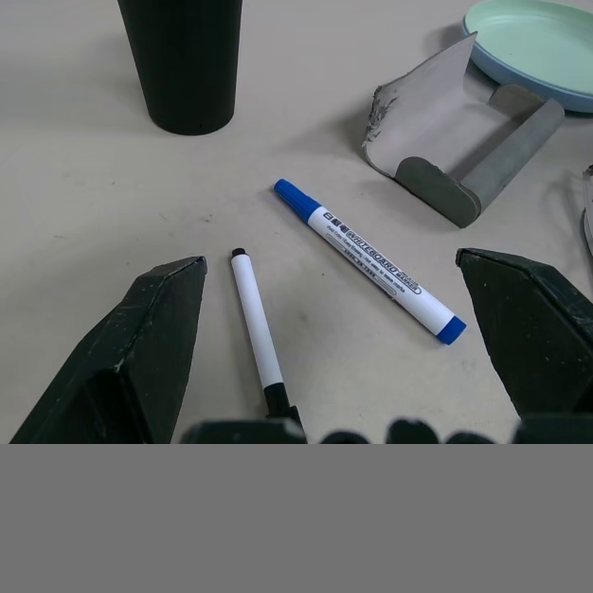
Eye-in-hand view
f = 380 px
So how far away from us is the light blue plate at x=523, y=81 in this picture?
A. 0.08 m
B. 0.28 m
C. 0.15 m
B
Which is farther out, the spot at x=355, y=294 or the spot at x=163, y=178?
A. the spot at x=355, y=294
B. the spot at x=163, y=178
B
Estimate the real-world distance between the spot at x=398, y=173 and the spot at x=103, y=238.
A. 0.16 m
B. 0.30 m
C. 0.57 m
A
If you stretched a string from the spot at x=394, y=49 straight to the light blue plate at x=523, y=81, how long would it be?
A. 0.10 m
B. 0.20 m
A
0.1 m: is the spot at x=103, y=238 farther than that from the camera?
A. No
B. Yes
B
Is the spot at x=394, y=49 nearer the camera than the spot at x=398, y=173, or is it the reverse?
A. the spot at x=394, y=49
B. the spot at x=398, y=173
B
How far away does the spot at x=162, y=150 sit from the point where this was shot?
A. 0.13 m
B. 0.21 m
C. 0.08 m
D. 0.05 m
B
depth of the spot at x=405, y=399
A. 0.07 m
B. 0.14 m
B
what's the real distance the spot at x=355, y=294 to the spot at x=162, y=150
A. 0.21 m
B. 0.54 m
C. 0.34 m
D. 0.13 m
D
